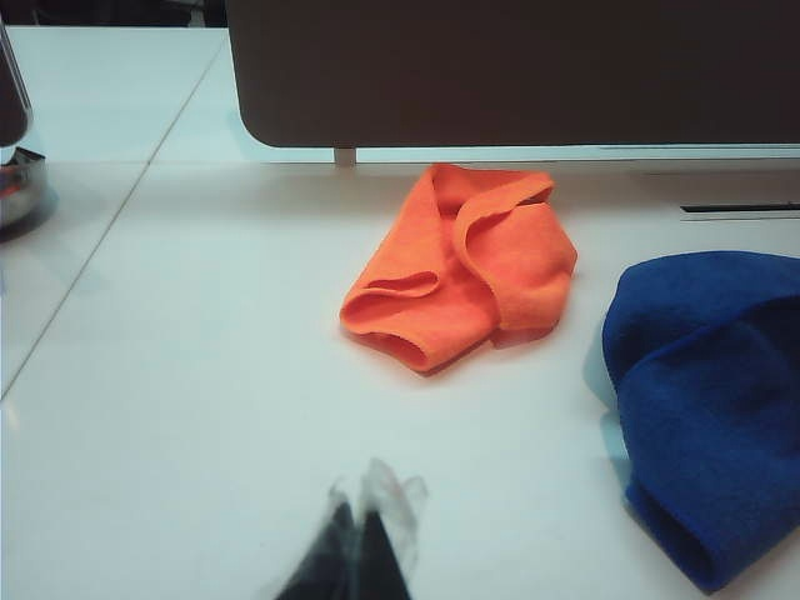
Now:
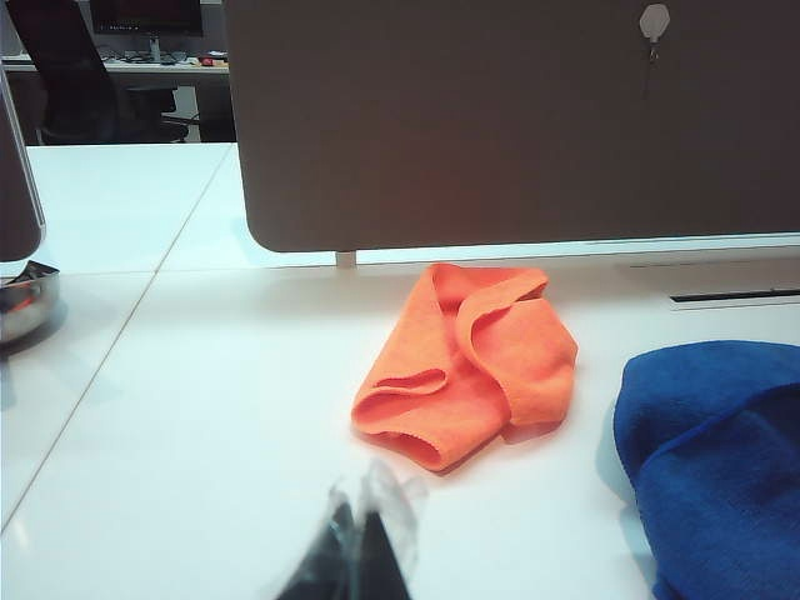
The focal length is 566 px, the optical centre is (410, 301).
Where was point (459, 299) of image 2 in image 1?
[459, 202]
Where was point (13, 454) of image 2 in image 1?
[3, 340]
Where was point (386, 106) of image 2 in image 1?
out of view
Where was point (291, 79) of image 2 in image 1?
out of view
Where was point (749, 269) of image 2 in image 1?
[767, 180]
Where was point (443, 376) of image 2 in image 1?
[435, 280]
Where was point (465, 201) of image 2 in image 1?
[472, 97]
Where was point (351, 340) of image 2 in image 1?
[346, 241]
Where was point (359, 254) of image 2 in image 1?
[358, 152]
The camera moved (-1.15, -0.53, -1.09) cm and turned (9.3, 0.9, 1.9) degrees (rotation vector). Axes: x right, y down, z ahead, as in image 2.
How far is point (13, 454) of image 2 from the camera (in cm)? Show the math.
Match in image 1: (3, 340)
Lens distortion: small
With the camera's turn undone = (3, 340) rotated by (-9.3, -0.9, -1.9) degrees = (-19, 450)
Disparity in x = -19 - 13 = -32 px
Pixels from centre = -19 - 410 = -429 px
Depth = (focal length * move right - pixels from centre * move ahead) / disparity = (566 * (-1.15) - (-429) * (-1.09)) / (-32) = (-650.9 - 467.61) / (-32) = -1118.51 / (-32) = 35.0 cm
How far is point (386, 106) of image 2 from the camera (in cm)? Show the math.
Match in image 1: out of view, so can't triangulate
Depth ≈ 56.2 cm
